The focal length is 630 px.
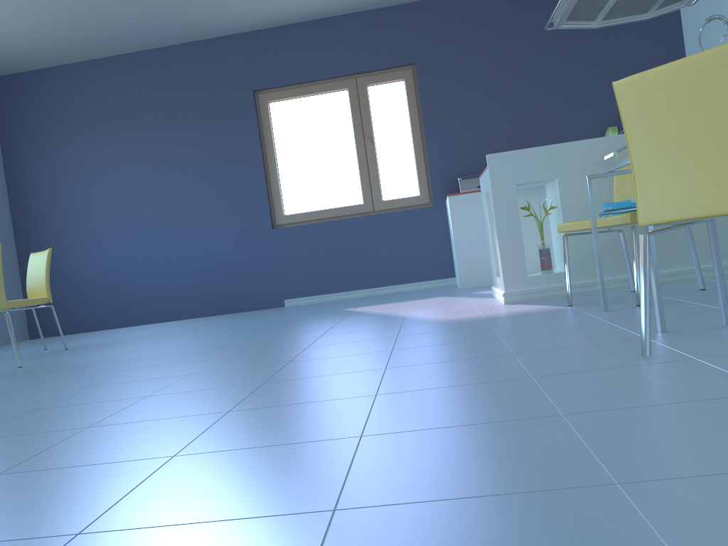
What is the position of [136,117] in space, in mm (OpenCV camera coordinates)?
(-2091, -1430, 5803)

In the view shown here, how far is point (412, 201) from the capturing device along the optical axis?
5615 mm

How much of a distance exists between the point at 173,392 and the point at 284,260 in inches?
146

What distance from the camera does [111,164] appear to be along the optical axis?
5847 mm

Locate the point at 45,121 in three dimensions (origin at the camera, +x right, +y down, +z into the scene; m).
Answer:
(-2.98, -1.42, 5.90)

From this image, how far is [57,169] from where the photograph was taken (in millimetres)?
5904

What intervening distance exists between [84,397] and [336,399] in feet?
3.54

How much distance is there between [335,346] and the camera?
2605mm

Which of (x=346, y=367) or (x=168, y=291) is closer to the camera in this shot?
(x=346, y=367)

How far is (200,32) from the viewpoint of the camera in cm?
554

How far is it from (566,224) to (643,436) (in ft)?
6.33

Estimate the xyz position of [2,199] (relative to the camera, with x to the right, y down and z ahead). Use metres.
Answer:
(-3.37, -0.69, 5.88)

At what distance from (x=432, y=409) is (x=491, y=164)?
2.21 metres

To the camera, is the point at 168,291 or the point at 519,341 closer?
the point at 519,341

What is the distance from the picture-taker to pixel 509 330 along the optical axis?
7.86ft

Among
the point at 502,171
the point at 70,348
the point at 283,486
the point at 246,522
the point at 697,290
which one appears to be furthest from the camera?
the point at 70,348

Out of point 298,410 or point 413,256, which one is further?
point 413,256

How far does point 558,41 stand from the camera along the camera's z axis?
539 centimetres

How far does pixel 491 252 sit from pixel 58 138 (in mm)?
4336

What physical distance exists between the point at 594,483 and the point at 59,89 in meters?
6.25

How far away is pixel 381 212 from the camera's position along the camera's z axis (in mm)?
5671

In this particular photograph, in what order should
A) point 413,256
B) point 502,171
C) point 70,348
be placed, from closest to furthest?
point 502,171 < point 70,348 < point 413,256

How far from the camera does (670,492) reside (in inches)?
31.6
